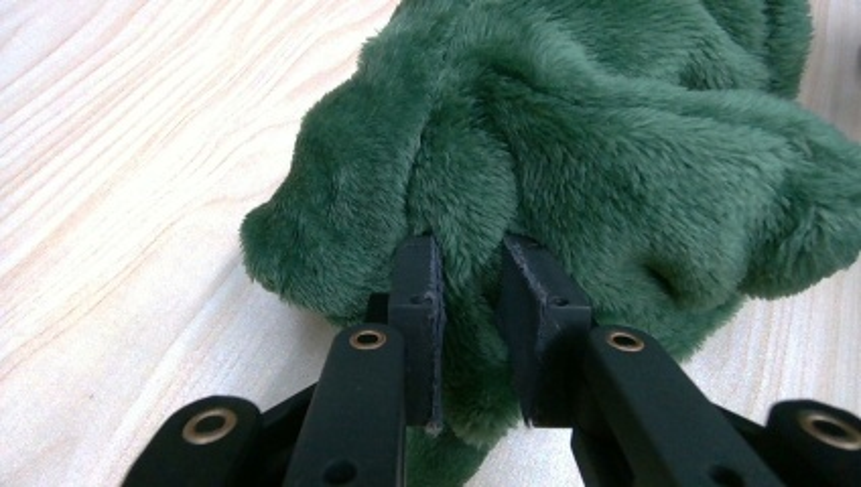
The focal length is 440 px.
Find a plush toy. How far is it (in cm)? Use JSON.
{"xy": [587, 124], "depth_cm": 8.2}
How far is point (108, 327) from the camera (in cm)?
13.6
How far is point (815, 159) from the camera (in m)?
0.07
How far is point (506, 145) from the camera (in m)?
0.09
